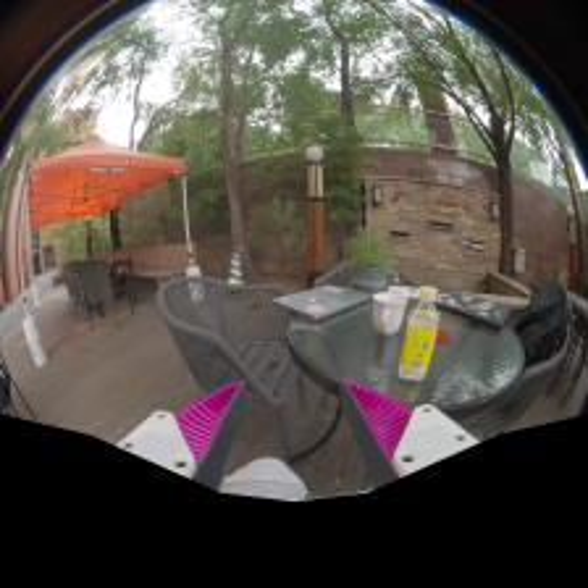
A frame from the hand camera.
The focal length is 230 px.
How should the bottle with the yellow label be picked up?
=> Grip it gently around the middle of its body and keep it upright as you lift it.
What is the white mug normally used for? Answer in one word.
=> Drinking
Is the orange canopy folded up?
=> No, the orange canopy is open and standing.
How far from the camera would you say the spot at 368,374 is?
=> 0.42 m.
